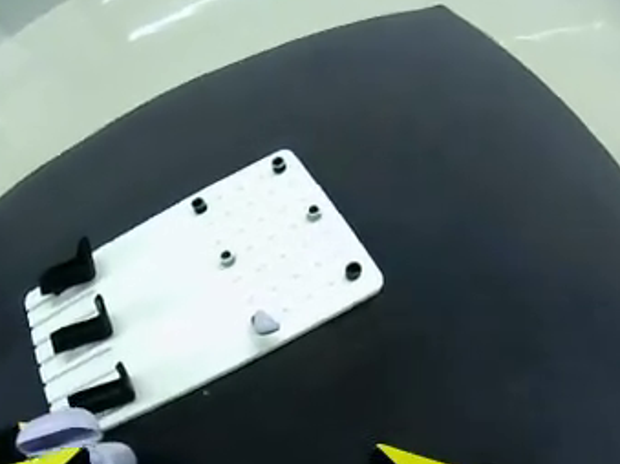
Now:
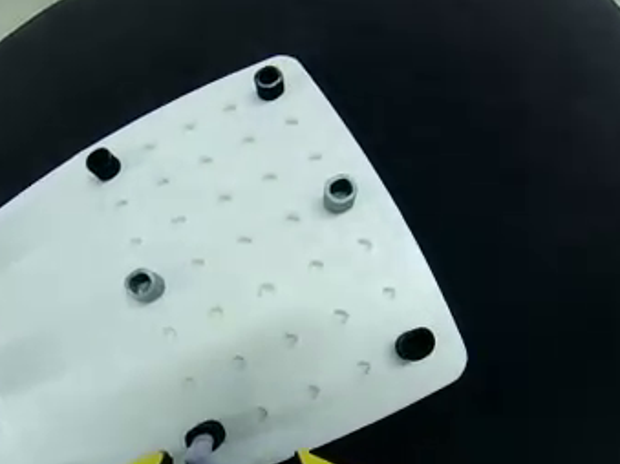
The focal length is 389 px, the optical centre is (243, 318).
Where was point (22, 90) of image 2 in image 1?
[131, 164]
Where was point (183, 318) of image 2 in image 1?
[245, 273]
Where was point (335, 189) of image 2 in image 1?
[311, 210]
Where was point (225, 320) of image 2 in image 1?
[266, 271]
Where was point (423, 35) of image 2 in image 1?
[359, 126]
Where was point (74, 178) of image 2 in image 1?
[182, 212]
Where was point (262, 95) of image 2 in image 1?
[275, 171]
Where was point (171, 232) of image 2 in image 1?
[236, 236]
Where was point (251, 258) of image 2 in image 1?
[276, 244]
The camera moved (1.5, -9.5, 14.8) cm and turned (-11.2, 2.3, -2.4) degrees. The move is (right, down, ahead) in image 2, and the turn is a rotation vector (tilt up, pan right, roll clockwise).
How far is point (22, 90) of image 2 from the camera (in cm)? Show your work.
In image 1: (131, 164)
Lens distortion: too large to triangulate
Depth by eye ≈ 18.3 cm
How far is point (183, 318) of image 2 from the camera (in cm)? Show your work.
In image 1: (245, 273)
Lens distortion: small
With the camera's turn undone = (245, 273) rotated by (11.2, -2.3, 2.4) degrees = (233, 193)
Disparity in y = 193 - 318 = -125 px
Pixels from centre = 193 - 318 = -125 px
Depth = (focal length × move down - pixels from centre × move ahead) / disparity = (389 × (-9.5) - (-125) × 14.8) / (-125) = (-3695.5 - (-1850)) / (-125) = -1845.5 / (-125) = 14.8 cm
